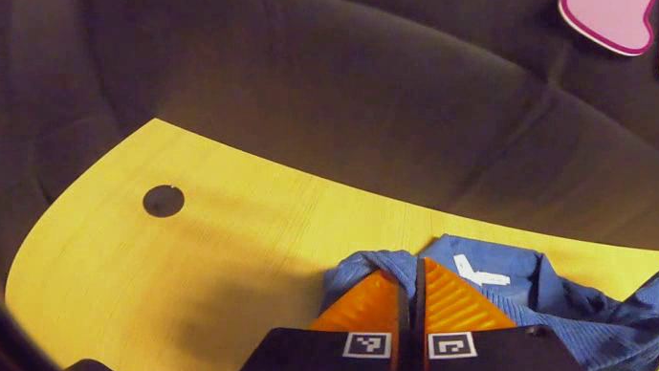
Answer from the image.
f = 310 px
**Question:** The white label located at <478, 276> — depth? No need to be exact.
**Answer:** 33 cm

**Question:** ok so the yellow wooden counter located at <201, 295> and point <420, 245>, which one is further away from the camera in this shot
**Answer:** Point <420, 245>

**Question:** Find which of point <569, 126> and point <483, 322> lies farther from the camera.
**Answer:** Point <569, 126>

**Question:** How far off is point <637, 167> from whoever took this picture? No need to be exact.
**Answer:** 25 cm

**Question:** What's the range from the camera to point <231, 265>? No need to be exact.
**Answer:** 31 cm

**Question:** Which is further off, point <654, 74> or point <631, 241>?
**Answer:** Point <631, 241>

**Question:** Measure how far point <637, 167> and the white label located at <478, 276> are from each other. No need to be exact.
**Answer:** 29 cm

